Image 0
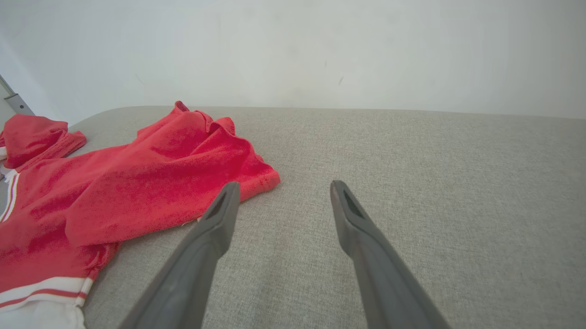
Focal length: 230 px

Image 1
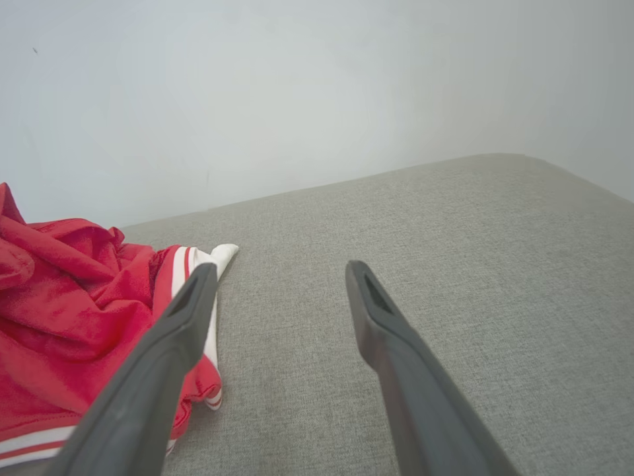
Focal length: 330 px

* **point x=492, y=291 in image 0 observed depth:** 0.131 m
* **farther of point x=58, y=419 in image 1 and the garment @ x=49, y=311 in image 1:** the garment @ x=49, y=311 in image 1
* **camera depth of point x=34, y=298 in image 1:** 0.198 m
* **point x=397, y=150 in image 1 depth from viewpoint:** 0.591 m
